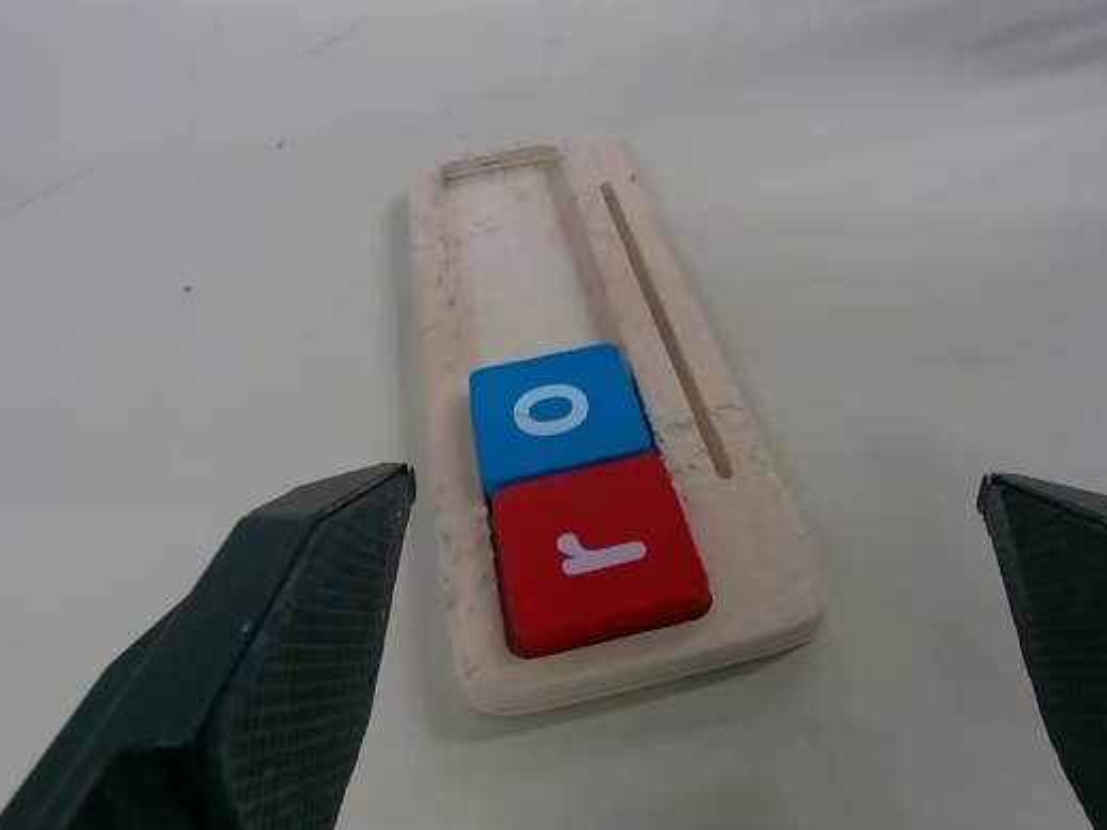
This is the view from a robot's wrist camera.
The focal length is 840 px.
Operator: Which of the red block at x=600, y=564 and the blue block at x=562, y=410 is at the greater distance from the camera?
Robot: blue block
